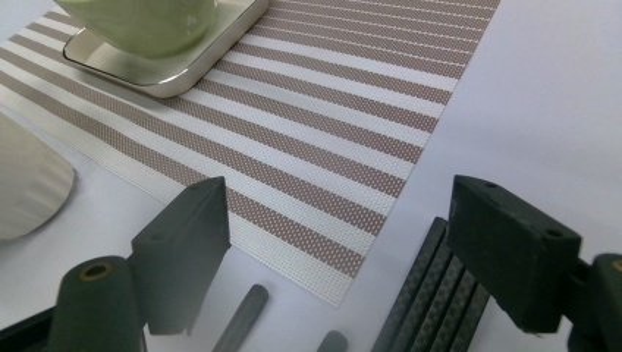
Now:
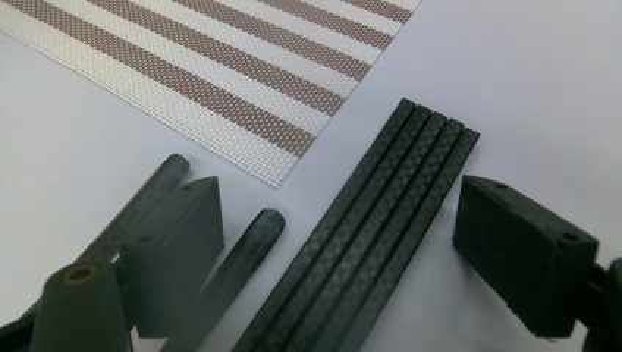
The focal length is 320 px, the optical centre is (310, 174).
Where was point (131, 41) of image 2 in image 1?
[210, 176]
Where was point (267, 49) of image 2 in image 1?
[316, 172]
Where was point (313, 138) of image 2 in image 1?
[362, 258]
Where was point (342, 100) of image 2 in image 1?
[384, 218]
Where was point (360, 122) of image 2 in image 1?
[401, 239]
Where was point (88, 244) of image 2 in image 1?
out of view
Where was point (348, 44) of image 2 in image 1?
[384, 160]
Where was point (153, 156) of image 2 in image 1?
[239, 282]
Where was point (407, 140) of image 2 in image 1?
[442, 258]
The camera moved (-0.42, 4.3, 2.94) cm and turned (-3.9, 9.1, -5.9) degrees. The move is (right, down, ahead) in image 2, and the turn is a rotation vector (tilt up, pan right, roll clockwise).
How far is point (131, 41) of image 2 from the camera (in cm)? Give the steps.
Same point in image 1: (210, 176)
Lens distortion: small
Corrected for the turn = (210, 176) rotated by (3.9, -9.1, 5.9) degrees = (152, 140)
Parallax in y = 140 - 41 = 99 px
Pixels from centre = 140 - 174 = -34 px
Depth = (focal length * move down - pixels from centre * move ahead) / parallax = (320 * 4.3 - (-34) * 2.94) / 99 = (1376 - (-99.96)) / 99 = 1475.96 / 99 = 14.9 cm
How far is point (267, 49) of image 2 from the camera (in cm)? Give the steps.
Same point in image 1: (316, 172)
Lens distortion: small
Corrected for the turn = (316, 172) rotated by (3.9, -9.1, 5.9) degrees = (266, 148)
Parallax in y = 148 - 49 = 99 px
Pixels from centre = 148 - 174 = -26 px
Depth = (focal length * move down - pixels from centre * move ahead) / parallax = (320 * 4.3 - (-26) * 2.94) / 99 = (1376 - (-76.44)) / 99 = 1452.44 / 99 = 14.7 cm
